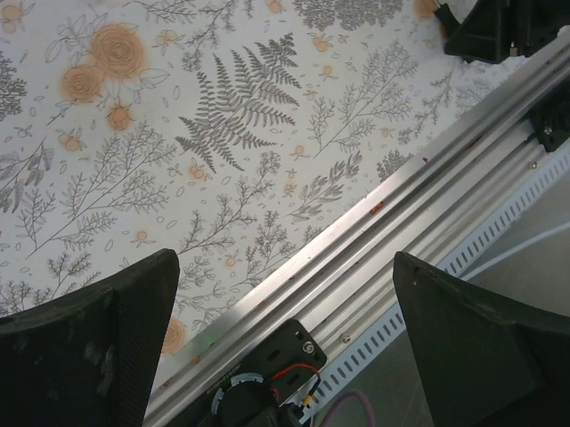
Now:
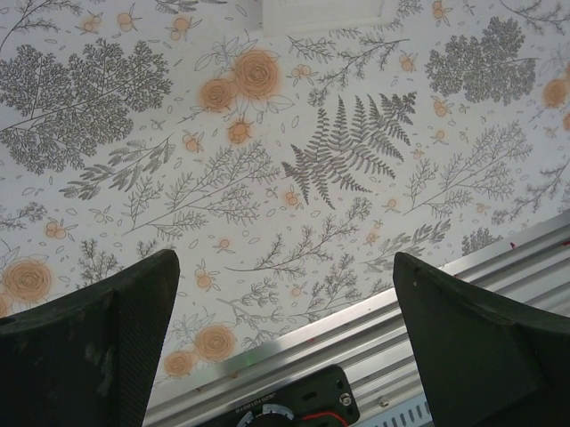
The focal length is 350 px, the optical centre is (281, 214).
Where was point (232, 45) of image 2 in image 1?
[81, 25]
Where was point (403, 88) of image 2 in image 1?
[278, 31]
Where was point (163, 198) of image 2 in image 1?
[59, 208]
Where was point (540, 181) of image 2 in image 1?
[433, 93]
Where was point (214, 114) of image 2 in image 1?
[85, 105]
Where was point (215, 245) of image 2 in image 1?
[133, 239]
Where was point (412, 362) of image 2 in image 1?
[362, 294]
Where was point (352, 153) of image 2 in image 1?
[245, 110]
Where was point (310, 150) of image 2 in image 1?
[201, 118]
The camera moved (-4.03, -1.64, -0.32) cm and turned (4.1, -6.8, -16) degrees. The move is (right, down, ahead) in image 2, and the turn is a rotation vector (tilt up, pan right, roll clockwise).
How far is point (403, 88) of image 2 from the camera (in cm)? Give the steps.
In image 1: (278, 31)
Lens distortion: small
With the camera's turn undone = (278, 31) rotated by (-4.1, 6.8, 16) degrees = (365, 71)
Parallax in x = 365 - 403 = -38 px
Pixels from centre = 365 - 281 = 84 px
Depth = (focal length * move right - pixels from centre * move ahead) / parallax = (350 * (-4.03) - 84 * (-0.32)) / (-38) = (-1410.5 - (-26.88)) / (-38) = -1383.62 / (-38) = 36.4 cm
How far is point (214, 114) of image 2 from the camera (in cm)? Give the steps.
In image 1: (85, 105)
Lens distortion: small
With the camera's turn undone = (85, 105) rotated by (-4.1, 6.8, 16) degrees = (170, 96)
Parallax in x = 170 - 214 = -44 px
Pixels from centre = 170 - 281 = -111 px
Depth = (focal length * move right - pixels from centre * move ahead) / parallax = (350 * (-4.03) - (-111) * (-0.32)) / (-44) = (-1410.5 - 35.52) / (-44) = -1446.02 / (-44) = 32.9 cm
